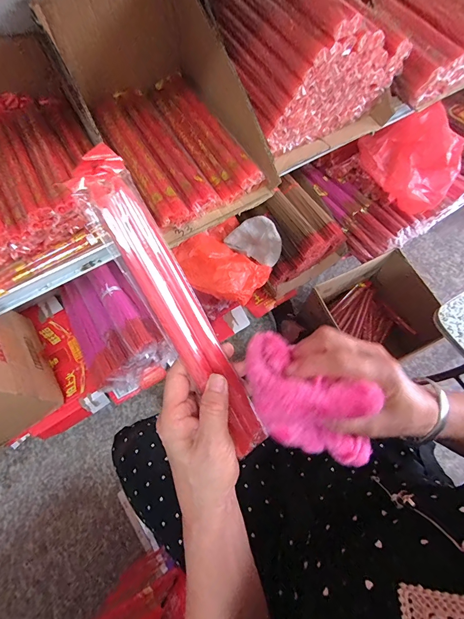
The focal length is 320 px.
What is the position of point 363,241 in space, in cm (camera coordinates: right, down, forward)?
(45.2, -23.4, 108.4)

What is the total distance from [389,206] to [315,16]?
68.2cm

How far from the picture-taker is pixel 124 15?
22.73 inches

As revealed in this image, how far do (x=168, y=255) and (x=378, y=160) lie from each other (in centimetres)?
101.1

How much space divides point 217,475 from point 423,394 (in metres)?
0.19

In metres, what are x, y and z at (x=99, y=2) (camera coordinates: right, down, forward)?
(-0.230, -0.536, 0.551)

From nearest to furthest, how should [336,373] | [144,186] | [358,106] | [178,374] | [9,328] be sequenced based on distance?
[336,373] < [178,374] < [144,186] < [358,106] < [9,328]

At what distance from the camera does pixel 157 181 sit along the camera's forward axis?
0.56 metres

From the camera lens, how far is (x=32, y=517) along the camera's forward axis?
1.08m

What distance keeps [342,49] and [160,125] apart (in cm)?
34.7

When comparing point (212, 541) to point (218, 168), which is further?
point (218, 168)

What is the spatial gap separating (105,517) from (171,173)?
3.635 feet

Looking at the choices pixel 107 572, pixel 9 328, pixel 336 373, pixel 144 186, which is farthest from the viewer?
pixel 107 572

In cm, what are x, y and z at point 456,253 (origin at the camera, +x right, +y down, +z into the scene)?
(97.5, -24.4, 137.4)

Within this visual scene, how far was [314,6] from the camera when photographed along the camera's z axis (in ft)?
1.66

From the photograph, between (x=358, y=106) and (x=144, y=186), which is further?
(x=358, y=106)

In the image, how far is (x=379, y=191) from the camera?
104.1 centimetres

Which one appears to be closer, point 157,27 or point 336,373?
point 336,373

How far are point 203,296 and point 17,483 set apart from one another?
37.92 inches

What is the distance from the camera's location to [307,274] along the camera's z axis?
1121mm

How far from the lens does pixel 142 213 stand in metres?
0.24

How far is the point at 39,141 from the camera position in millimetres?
555

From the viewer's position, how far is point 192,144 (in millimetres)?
630
